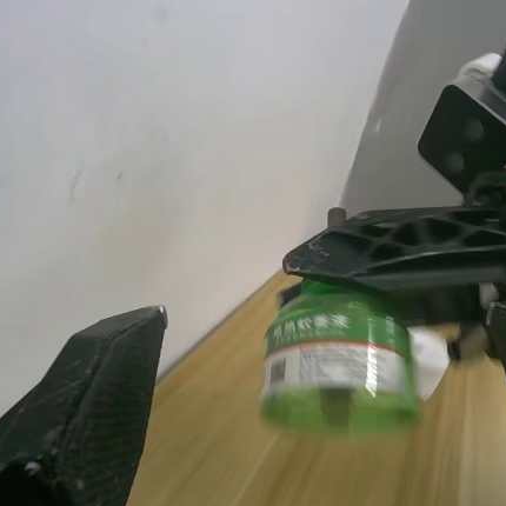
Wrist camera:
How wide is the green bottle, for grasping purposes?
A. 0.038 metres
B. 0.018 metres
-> A
